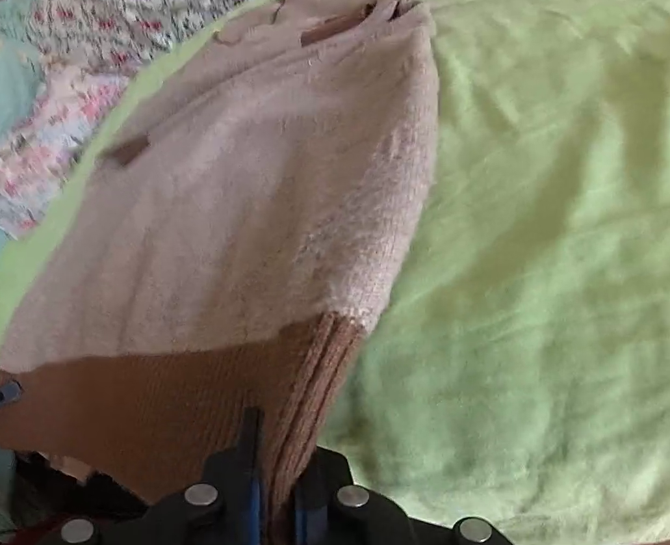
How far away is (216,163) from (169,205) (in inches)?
1.89

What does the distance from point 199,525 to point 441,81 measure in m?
0.216

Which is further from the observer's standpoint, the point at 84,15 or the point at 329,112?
the point at 84,15

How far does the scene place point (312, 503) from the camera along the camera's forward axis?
0.076m

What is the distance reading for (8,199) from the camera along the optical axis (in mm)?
615

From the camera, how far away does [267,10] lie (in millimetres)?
480

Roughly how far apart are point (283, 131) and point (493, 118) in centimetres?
14.8

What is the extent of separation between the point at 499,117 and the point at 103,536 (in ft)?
0.659

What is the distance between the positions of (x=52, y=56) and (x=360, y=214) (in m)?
1.019

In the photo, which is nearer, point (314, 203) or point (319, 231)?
point (319, 231)

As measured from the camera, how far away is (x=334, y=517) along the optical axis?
2.87 inches

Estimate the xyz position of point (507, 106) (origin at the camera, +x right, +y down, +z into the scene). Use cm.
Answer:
(8.1, -7.7, 16.1)

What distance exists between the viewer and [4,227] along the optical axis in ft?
2.077

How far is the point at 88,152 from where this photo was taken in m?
0.656

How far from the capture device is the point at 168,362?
0.594 feet

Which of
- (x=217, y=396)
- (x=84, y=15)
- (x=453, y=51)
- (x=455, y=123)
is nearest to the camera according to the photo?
(x=217, y=396)

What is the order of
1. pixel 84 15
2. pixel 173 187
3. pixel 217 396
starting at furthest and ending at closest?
pixel 84 15 → pixel 173 187 → pixel 217 396

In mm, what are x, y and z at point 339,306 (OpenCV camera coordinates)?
(1, 10, 122)

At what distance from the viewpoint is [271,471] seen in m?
0.090

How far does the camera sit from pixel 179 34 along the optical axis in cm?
68.1

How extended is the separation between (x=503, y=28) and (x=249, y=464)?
0.267m

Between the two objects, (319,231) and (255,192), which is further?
(255,192)

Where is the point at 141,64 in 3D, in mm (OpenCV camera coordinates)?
(-414, -489, 744)
